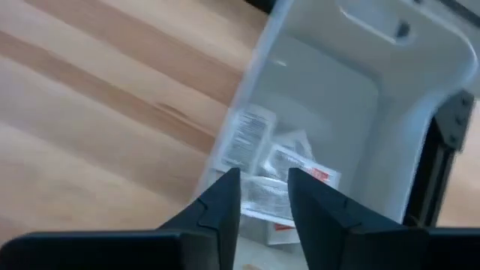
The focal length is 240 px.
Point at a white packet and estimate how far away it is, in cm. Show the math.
Position in the image: (256, 120)
Edge pixels: (231, 135), (263, 148)
Apparent span = √((263 - 231)² + (148 - 135)²) = 35 px
Actual span ≈ 2.8 cm
Distance from the camera = focal length · actual span / apparent span = 240 · 2.8 / 35 = 19.2 cm
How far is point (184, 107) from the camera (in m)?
0.198
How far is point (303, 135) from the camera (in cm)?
21.1
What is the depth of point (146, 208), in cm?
18.2
